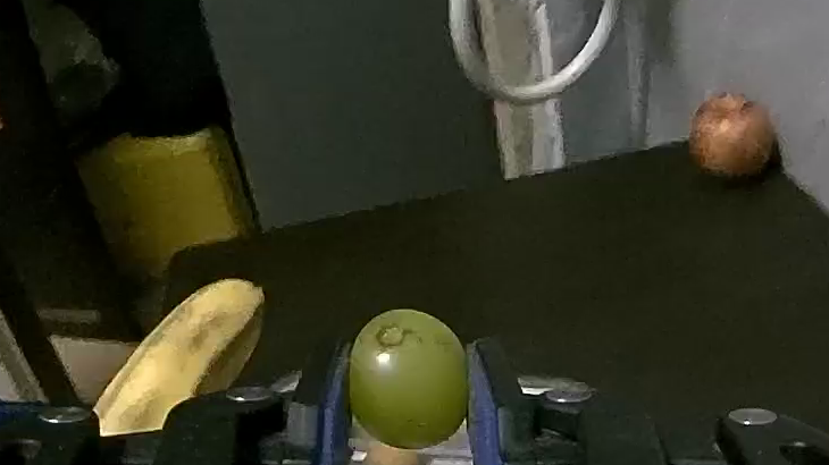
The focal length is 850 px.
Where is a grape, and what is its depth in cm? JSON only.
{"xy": [408, 365], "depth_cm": 13.8}
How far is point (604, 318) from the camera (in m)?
0.508
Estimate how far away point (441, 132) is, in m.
1.371
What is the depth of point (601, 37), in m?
0.816
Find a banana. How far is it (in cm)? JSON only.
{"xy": [206, 339], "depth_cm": 26.3}
